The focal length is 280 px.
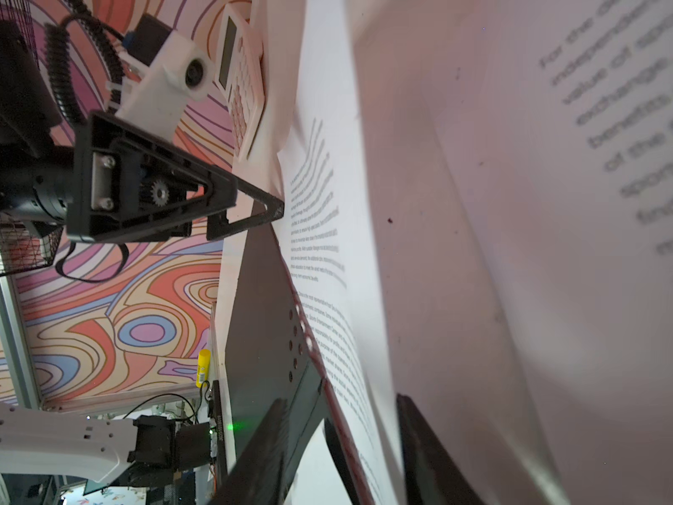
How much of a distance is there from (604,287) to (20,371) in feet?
3.15

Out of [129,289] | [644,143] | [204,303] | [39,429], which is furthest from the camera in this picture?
[204,303]

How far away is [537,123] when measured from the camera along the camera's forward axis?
0.07 metres

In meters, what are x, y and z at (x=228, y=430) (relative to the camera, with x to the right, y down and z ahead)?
(-0.174, 0.269, 0.458)

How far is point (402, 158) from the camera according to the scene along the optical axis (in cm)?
12.1

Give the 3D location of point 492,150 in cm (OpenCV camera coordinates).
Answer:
(4.8, -2.9, 8.6)

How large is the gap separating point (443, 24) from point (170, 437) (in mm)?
615

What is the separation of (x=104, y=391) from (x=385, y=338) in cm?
92.9

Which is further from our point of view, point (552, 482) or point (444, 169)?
point (444, 169)

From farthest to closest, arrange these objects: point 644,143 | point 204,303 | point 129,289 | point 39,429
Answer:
1. point 204,303
2. point 129,289
3. point 39,429
4. point 644,143

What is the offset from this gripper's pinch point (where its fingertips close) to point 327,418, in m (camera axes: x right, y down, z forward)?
(-0.005, 0.042, 0.075)

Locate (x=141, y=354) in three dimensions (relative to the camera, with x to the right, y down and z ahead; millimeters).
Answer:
(-501, 245, 732)

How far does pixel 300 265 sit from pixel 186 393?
2.716ft

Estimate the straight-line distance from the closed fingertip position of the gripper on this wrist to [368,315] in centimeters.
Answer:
5.1

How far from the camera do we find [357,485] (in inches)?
5.50

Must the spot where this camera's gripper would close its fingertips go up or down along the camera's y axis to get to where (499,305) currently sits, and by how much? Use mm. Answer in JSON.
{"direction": "up", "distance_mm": 36}

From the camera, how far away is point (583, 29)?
2.64 inches

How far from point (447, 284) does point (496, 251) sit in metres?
0.02

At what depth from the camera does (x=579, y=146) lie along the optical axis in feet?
0.22

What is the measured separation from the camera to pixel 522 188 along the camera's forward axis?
0.255 feet

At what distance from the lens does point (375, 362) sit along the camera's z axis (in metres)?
0.13

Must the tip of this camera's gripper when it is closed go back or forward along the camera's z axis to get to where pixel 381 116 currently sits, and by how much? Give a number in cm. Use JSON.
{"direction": "forward", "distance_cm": 4.0}

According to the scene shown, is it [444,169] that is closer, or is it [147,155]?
[444,169]

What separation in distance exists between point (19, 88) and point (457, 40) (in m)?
0.27

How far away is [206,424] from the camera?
0.52 meters

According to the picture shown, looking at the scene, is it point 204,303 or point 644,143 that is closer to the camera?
point 644,143

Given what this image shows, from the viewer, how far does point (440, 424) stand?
0.325 feet
